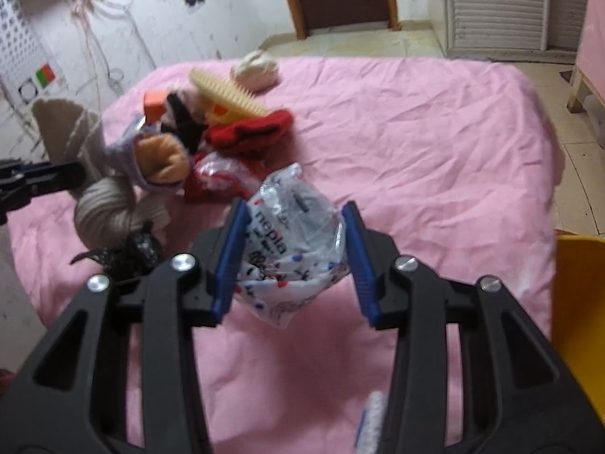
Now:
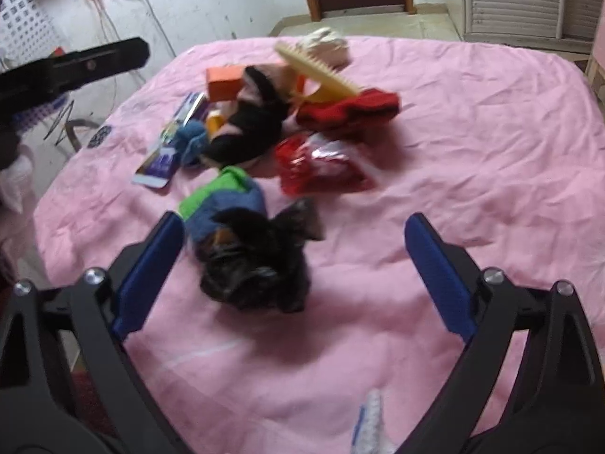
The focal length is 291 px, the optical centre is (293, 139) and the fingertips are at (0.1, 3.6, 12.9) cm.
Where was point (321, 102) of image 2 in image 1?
[224, 123]
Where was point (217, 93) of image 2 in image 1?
[149, 115]
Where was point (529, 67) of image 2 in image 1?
[460, 79]
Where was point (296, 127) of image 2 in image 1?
[205, 146]
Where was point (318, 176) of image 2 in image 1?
[207, 190]
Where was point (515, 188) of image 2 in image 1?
[397, 208]
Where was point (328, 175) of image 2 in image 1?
[216, 190]
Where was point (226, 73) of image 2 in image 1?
[155, 99]
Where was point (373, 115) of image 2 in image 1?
[260, 136]
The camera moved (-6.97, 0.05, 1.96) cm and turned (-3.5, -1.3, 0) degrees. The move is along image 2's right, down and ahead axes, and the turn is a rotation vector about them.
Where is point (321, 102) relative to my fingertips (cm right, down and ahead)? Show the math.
Match in image 1: (224, 123)
Lens distortion: small
Without the rotation = (224, 123) rotated by (3.5, 1.3, 0) degrees = (231, 105)
Parallax in x = 231 − 321 = -90 px
Pixels from centre = 231 − 293 = -62 px
Depth = (focal length × move right − pixels from centre × move ahead) ÷ parallax = (291 × (-6.97) − (-62) × 1.96) ÷ (-90) = (-2028.27 − (-121.52)) ÷ (-90) = -1906.75 ÷ (-90) = 21.2 cm
Right of the camera = (x − centre x) × depth ÷ focal length = (321 − 293) × 21.2 ÷ 291 = 2.0 cm
Down from the camera = (y − centre y) × depth ÷ focal length = (102 − 139) × 21.2 ÷ 291 = -2.7 cm
From the fingertips = (right, down, depth) − fingertips = (2.0, -2.7, 21.2) − (0.1, 3.6, 12.9) = (1.9, -6.3, 8.3) cm
Between the fingers? no
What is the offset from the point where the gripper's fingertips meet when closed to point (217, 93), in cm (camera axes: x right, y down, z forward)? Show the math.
Match in image 1: (149, 115)
Lens distortion: too large to triangulate
Depth ≈ 25.0 cm
Right of the camera ≈ -6.8 cm
Down from the camera ≈ -4.1 cm
From the fingertips = (right, down, depth) − fingertips = (-6.8, -4.1, 25.0) − (0.1, 3.6, 12.9) = (-6.9, -7.7, 12.1) cm
Between the fingers? no
